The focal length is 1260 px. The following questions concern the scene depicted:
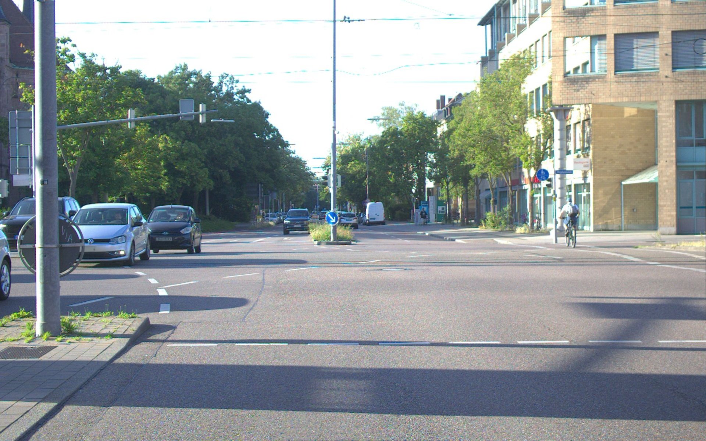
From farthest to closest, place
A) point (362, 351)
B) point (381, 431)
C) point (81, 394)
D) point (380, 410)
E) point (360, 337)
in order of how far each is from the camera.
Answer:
1. point (360, 337)
2. point (362, 351)
3. point (81, 394)
4. point (380, 410)
5. point (381, 431)

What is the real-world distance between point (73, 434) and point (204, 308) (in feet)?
29.0

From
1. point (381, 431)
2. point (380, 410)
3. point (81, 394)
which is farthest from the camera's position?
point (81, 394)

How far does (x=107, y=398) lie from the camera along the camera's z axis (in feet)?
31.0

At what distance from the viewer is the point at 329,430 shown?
818 centimetres

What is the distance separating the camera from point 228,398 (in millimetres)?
9405

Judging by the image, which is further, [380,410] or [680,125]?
[680,125]

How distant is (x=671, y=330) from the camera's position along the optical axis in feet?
45.4

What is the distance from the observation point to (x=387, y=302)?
17410mm

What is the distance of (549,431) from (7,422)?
3583 mm

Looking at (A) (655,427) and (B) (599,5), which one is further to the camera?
(B) (599,5)

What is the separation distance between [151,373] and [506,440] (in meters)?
3.96

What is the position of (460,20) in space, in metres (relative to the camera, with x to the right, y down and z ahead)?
(2.49, -4.42, 28.69)

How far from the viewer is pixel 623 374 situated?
34.8 feet

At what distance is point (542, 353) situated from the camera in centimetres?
1200

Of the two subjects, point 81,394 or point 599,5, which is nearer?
point 81,394

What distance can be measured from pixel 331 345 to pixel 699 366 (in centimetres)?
363

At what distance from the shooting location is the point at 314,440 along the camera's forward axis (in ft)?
25.7

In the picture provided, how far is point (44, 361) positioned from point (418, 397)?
3.77 m

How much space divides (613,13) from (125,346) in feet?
184

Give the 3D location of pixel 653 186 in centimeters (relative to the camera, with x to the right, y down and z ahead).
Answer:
(1812, -176, 7544)

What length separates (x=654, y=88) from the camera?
64.2 metres

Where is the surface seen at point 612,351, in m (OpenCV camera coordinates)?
(2.51, 1.29, 12.10)
